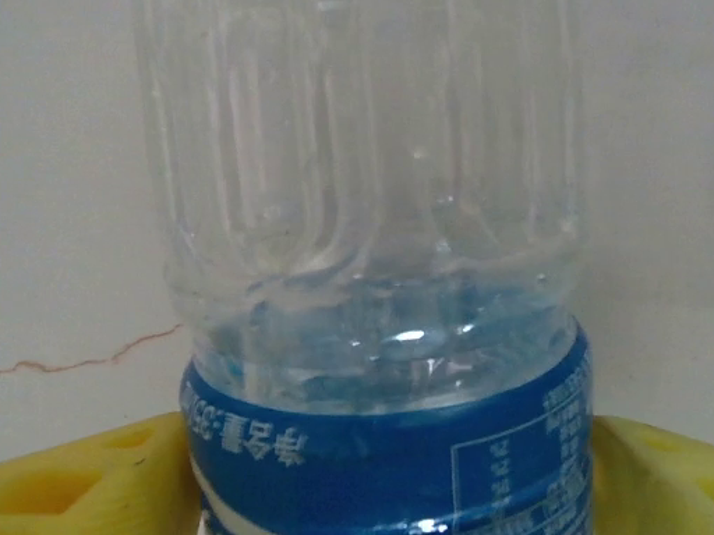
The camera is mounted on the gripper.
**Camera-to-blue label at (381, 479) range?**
6.7 centimetres.

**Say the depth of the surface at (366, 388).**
7.0 centimetres.

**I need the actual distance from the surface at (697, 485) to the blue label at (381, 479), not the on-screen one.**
4.0 centimetres.

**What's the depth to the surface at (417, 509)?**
6.7 centimetres.

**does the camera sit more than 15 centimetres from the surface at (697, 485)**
No.

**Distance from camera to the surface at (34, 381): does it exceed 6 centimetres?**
Yes.

